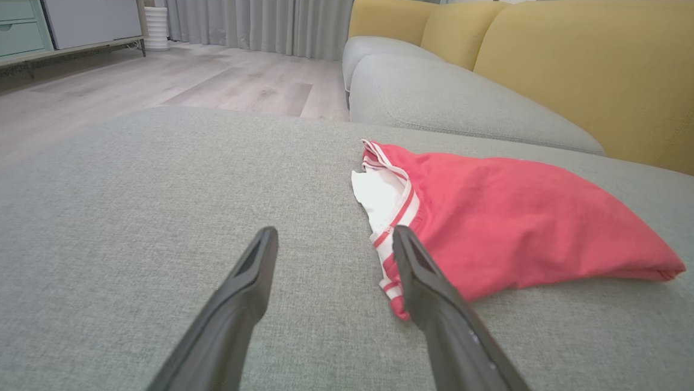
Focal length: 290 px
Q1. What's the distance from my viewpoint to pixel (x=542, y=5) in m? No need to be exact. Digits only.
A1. 1.15

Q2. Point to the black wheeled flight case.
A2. Not in the image

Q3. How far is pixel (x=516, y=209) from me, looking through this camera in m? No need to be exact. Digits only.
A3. 0.22

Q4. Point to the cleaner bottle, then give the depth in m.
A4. Not in frame

